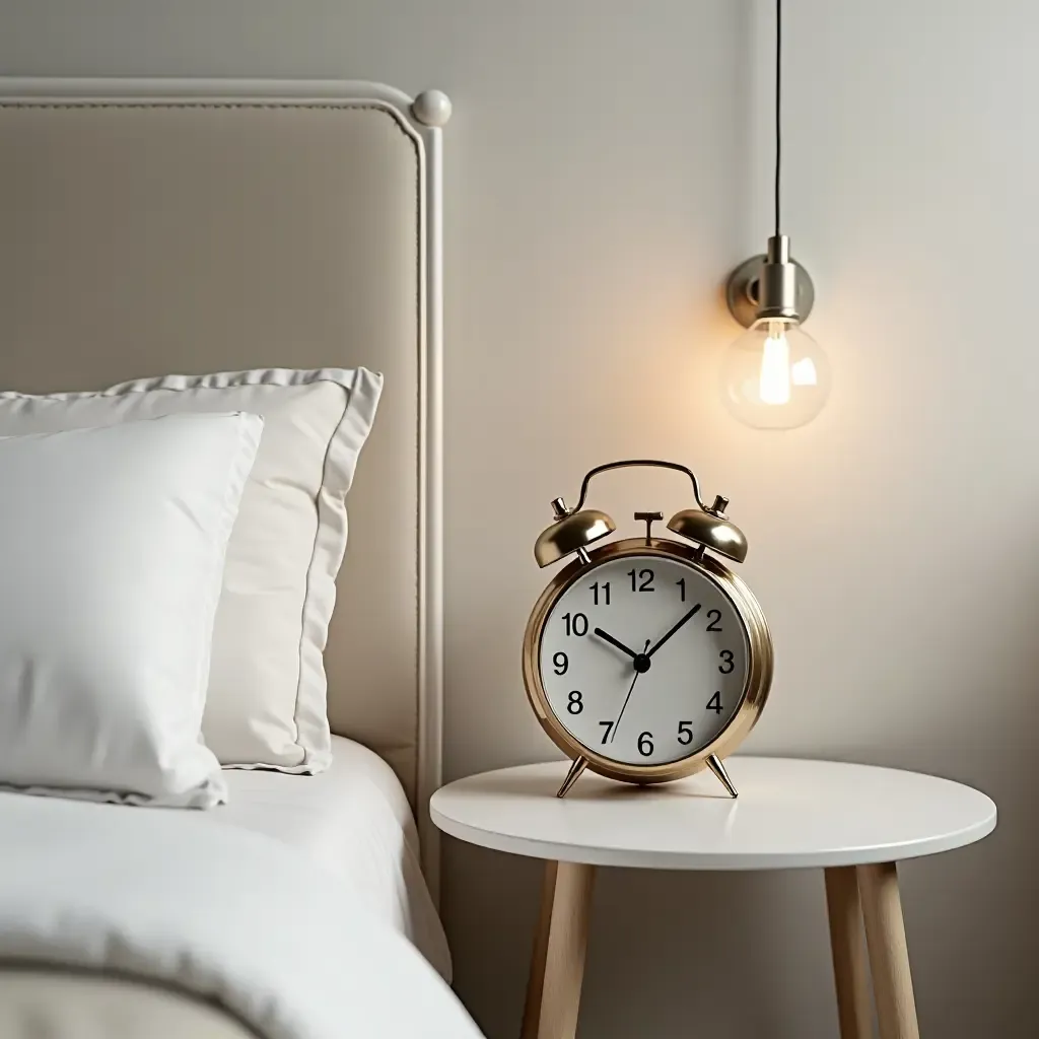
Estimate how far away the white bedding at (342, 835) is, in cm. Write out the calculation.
Opposite edges: (211, 810), (452, 980)
Physical size: about 29.2 cm
Apparent size = sqrt((452 - 211)^2 + (980 - 810)^2) = 295 px
Focal length: about 1200 px
Distance from the camera = focal length * physical size / apparent size = 1200 * 29.2 / 295 = 118.8 cm
